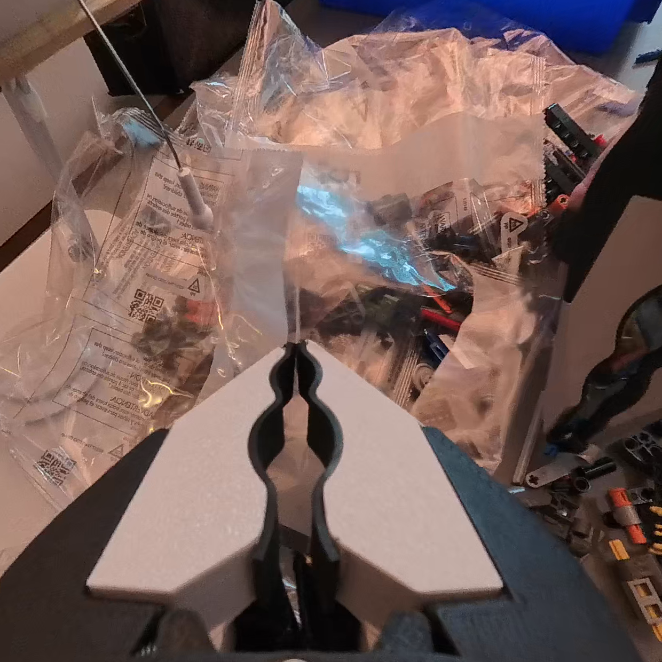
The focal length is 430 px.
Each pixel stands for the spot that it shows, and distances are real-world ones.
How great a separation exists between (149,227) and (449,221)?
7.21 inches

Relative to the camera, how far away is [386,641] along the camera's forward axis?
0.052 m

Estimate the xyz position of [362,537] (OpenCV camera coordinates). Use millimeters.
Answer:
(5, 34, 67)

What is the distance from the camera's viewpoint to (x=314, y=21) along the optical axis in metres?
0.462

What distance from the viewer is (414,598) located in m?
0.059

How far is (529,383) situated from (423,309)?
70 mm

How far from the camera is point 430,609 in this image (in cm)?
5.8

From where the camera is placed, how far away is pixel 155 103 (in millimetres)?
406

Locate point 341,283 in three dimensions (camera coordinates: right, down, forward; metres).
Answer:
(0.004, -0.023, 0.239)

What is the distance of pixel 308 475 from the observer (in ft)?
0.702

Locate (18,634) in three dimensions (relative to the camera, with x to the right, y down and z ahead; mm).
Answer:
(-42, 41, 49)

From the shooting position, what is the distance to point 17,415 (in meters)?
0.232

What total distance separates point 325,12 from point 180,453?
1.665ft

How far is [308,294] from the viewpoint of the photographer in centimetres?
23.9

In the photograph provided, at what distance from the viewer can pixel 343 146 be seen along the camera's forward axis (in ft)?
0.991
